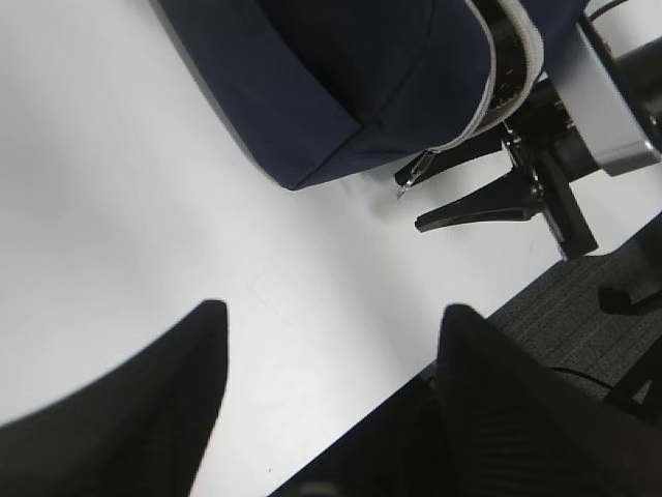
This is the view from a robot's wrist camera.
Give the depth of the bag seen at <334, 88> relative to the camera.
(a) 24 cm
(b) 41 cm
Answer:
a
Calculate the gripper-frame translation, excluding approach, that aligns the gripper with the bag seen at <334, 88>.
(a) left 0 cm and down 5 cm
(b) left 0 cm and up 5 cm
Answer:
b
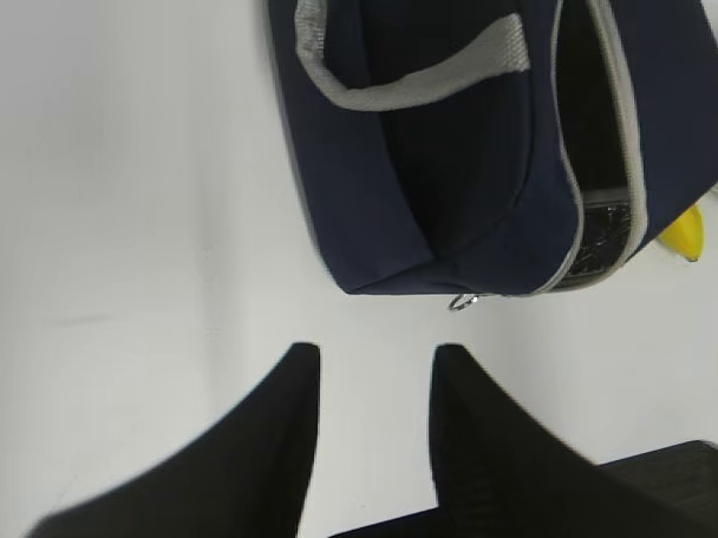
Give the depth of the banana seen at <683, 236> relative to the camera.
(a) 39 cm
(b) 6 cm
(c) 11 cm
(d) 20 cm
Answer:
a
Calculate the gripper-frame translation, excluding approach, that aligns the gripper with the bag seen at <522, 99>.
(a) left 5 cm and up 6 cm
(b) left 5 cm and down 6 cm
(c) right 5 cm and up 6 cm
(d) right 5 cm and down 6 cm
Answer:
c
